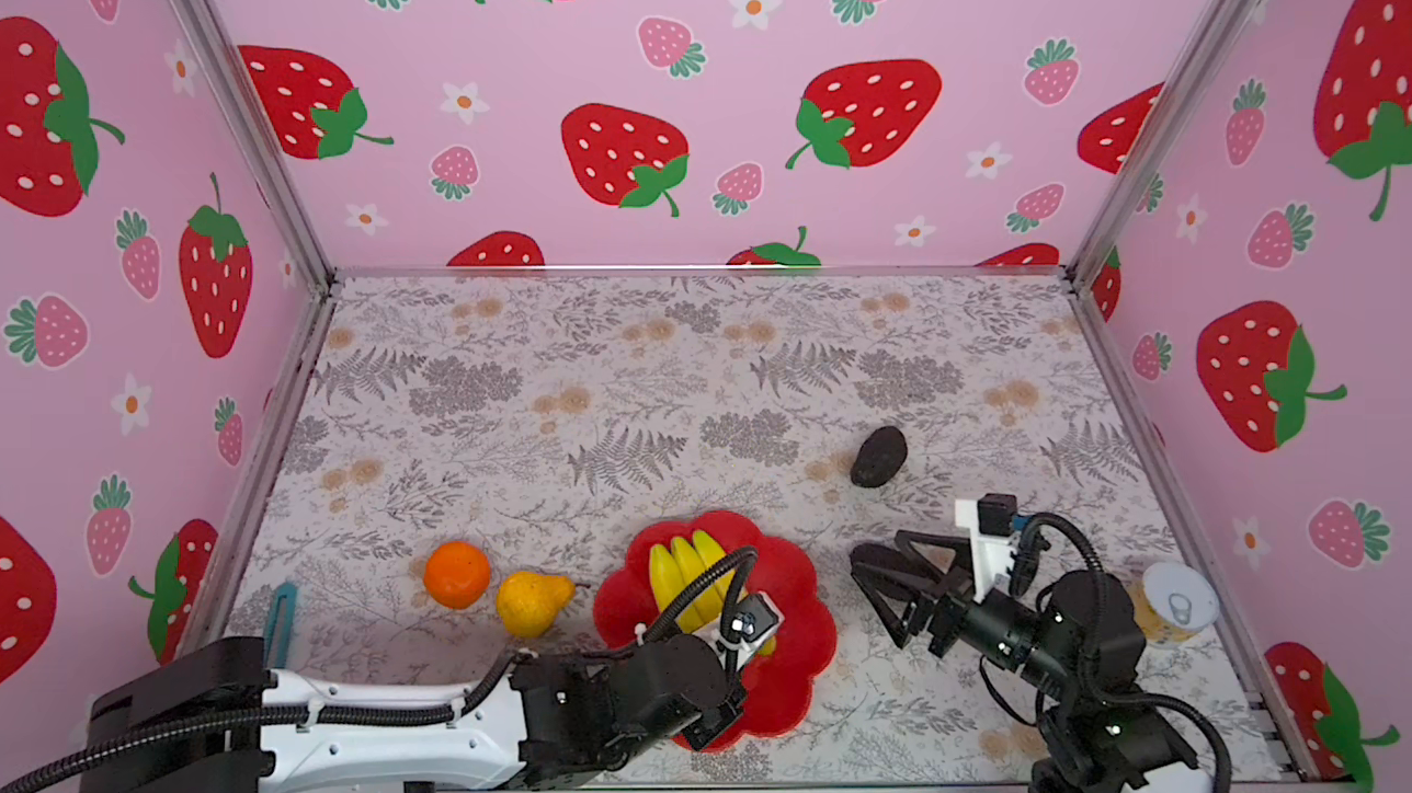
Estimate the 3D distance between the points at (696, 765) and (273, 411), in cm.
75.3
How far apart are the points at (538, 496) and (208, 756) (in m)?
0.584
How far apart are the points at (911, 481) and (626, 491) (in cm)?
36.1
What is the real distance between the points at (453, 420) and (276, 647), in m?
0.336
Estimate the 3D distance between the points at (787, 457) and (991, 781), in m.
0.410
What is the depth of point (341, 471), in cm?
102.4
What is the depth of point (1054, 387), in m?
1.108
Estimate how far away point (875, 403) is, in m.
1.088
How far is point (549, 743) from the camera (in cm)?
55.8
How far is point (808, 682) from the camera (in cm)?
80.2
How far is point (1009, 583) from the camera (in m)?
0.710
